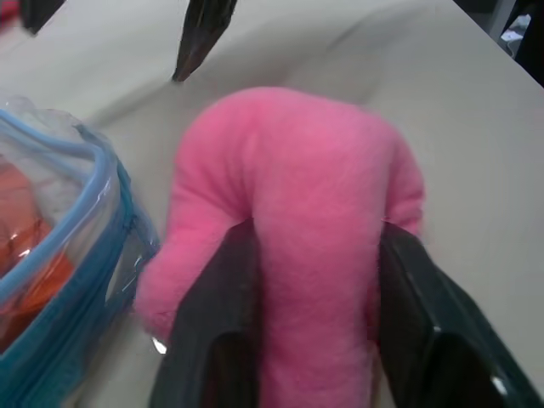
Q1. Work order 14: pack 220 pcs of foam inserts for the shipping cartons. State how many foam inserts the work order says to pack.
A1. The work order says to pack 220 pcs of foam inserts.

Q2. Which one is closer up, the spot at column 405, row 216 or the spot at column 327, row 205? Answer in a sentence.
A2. Checking the spot at column 405, row 216 against the spot at column 327, row 205, the one with less depth is the spot at column 327, row 205.

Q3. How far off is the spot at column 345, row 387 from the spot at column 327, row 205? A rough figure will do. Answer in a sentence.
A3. The segment joining the spot at column 327, row 205 and the spot at column 345, row 387 has a length of 0.04 m.

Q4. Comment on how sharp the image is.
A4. Rather soft and blurry.

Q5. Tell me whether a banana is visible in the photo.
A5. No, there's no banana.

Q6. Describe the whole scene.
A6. A soft pink plush object sits between two dark gripper fingers over a pale, light-coloured surface. To the left is a clear container or bag with blue edging and something orange inside. Dark pointed shapes show near the top of the frame.

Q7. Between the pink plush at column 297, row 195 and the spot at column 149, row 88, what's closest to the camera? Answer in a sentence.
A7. The nearer to the camera, of the pink plush at column 297, row 195 and the spot at column 149, row 88, is the pink plush at column 297, row 195.

